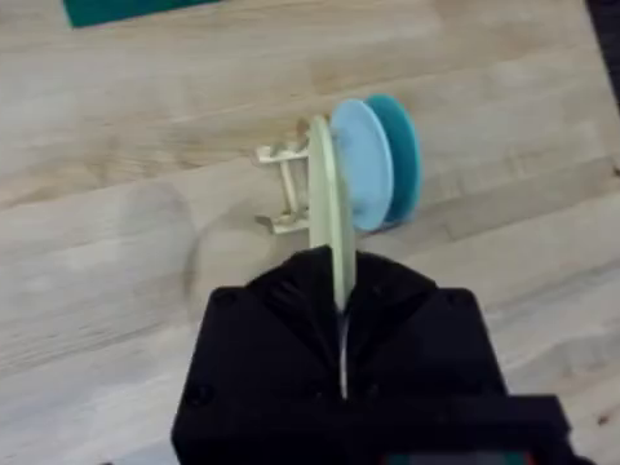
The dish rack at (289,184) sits 46.1 centimeters from the camera.
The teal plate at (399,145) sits 38.6 centimeters from the camera.
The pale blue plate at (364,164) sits 40.7 centimeters from the camera.
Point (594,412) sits 50.9 centimeters from the camera.
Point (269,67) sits 47.6 centimeters from the camera.
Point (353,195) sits 43.2 centimeters from the camera.
